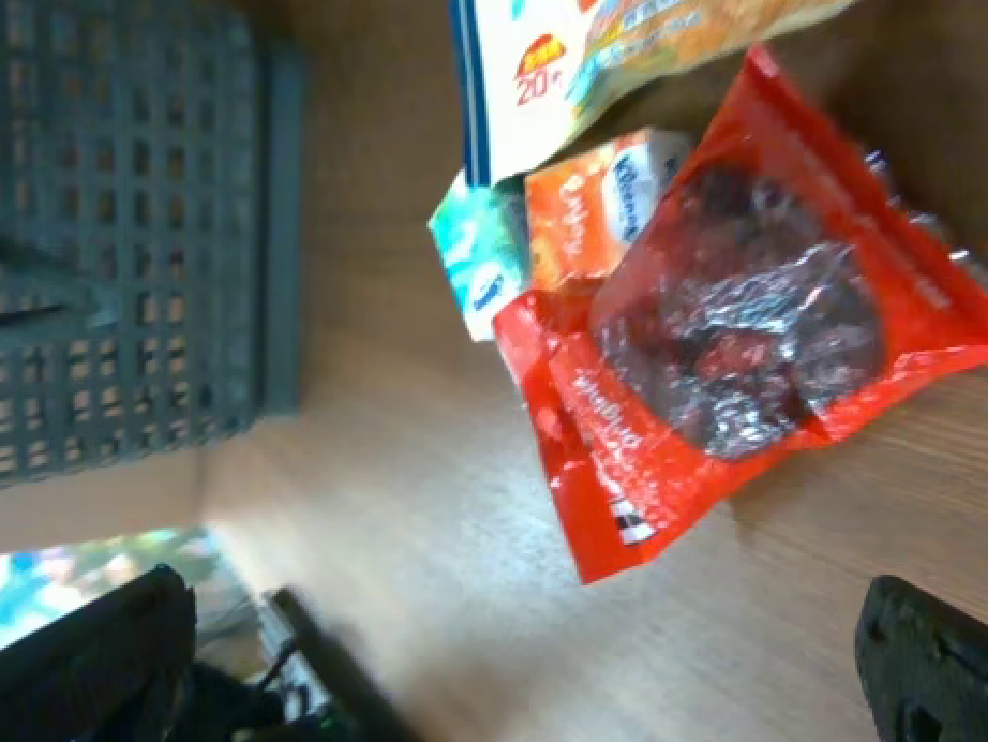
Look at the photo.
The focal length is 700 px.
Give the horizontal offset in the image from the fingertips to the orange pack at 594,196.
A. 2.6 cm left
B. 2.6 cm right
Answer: B
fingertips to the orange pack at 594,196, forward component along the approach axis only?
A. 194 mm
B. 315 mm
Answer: A
